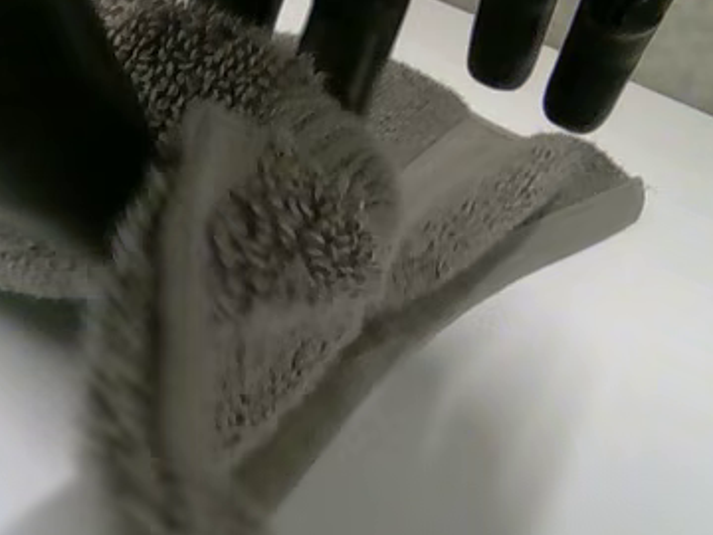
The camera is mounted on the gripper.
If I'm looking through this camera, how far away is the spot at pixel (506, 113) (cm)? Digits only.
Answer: 54.0
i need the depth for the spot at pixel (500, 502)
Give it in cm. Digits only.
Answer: 27.9
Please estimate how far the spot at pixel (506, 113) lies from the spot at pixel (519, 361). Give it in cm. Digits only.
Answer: 24.9
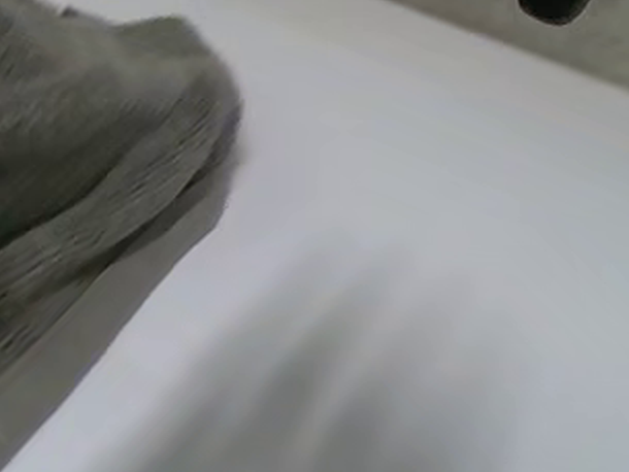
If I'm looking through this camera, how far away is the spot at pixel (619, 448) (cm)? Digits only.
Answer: 37.3
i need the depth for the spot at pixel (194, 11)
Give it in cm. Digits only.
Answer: 58.4
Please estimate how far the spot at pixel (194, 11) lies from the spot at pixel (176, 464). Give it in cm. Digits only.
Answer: 37.3
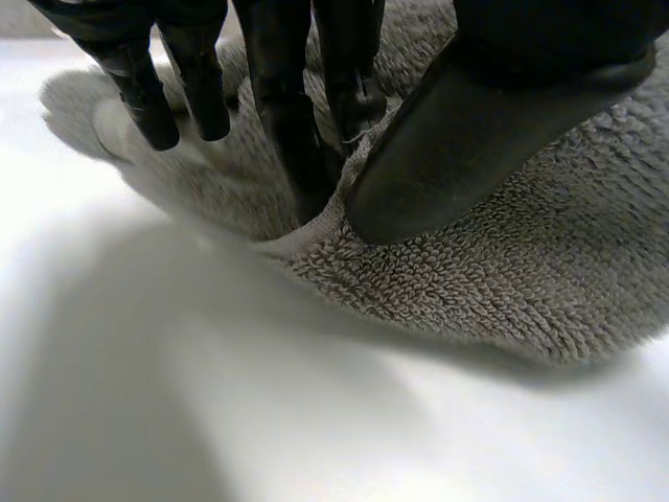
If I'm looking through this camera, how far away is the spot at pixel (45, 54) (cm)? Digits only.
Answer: 47.1
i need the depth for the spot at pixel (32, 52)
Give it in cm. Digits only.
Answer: 47.7
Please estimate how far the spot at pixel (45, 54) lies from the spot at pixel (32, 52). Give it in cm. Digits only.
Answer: 2.0
